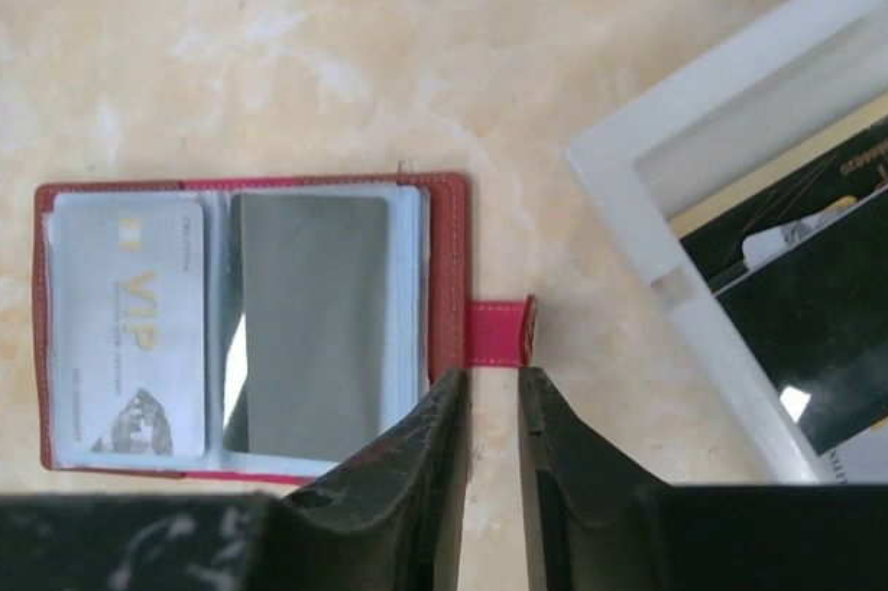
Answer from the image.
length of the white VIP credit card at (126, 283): 8.8 cm
